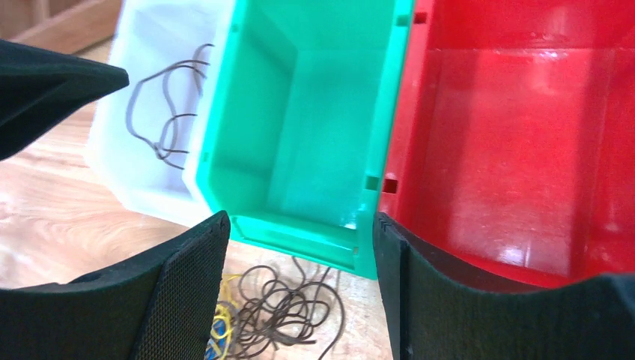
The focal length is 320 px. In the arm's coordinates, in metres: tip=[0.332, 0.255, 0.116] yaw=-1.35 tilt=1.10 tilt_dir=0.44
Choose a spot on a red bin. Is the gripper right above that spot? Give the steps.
Red bin: at (510, 179)
Where the gripper would land: (355, 227)
Error right in the picture ≈ 0.101 m
Error up in the picture ≈ 0.030 m
Picture right, in the arm's axes = (cos(yaw), sin(yaw)) = (cos(-1.35), sin(-1.35)) = (0.219, -0.976)
Picture up, in the arm's axes = (-sin(yaw), cos(yaw)) = (0.976, 0.219)
Move = error right × picture right + error up × picture up = 0.101 × (0.219, -0.976) + 0.030 × (0.976, 0.219) = (0.051, -0.092) m
New position = tip + move = (0.332, 0.255) + (0.051, -0.092) = (0.383, 0.163) m
Length of the move = √(0.051² + (-0.092)²) = 0.105 m
Lined up (within 0.02 m)? 0.105 ≥ 0.02, so no
